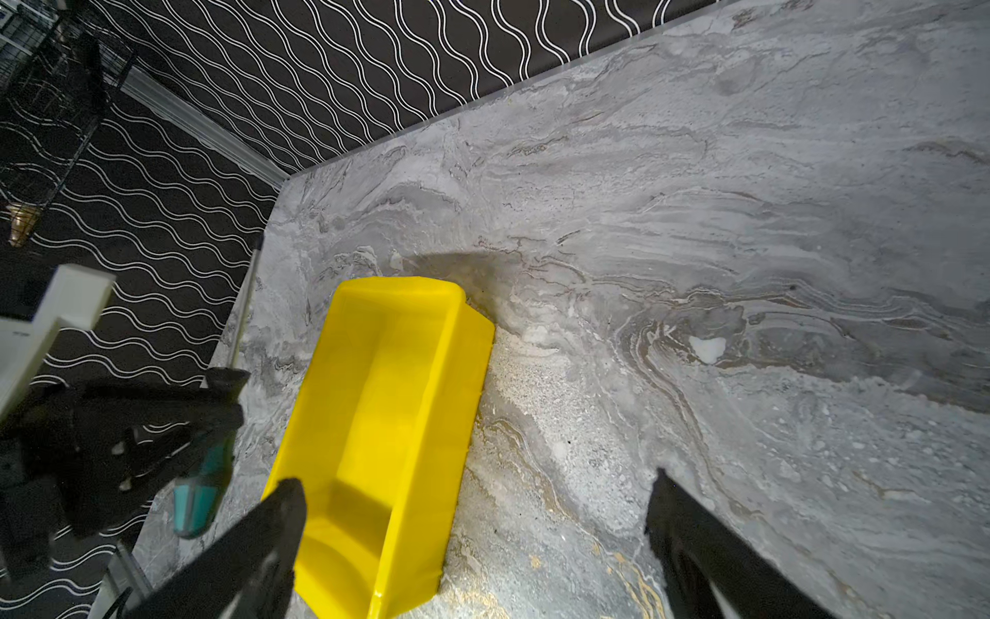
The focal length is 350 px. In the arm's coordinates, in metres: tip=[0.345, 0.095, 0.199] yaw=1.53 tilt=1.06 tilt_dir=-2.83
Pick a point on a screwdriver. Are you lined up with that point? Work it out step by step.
Screwdriver: pixel (197, 495)
Spot straight below the gripper: (620, 496)
Offset right in the image ≈ -0.254 m
Offset up in the image ≈ 0.004 m
Image right, in the arm's axes = (cos(yaw), sin(yaw)) = (cos(1.53), sin(1.53)) = (0.041, 0.999)
Image up, in the arm's axes = (-sin(yaw), cos(yaw)) = (-0.999, 0.041)
Move = offset right · image right + offset up · image up = -0.254 · (0.041, 0.999) + 0.004 · (-0.999, 0.041) = (-0.014, -0.254) m
Target = tip + move = (0.345, 0.095) + (-0.014, -0.254) = (0.331, -0.159) m
Distance to move = √((-0.014)² + (-0.254)²) = 0.254 m
Lined up (within 0.02 m)? 0.254 ≥ 0.02, so no
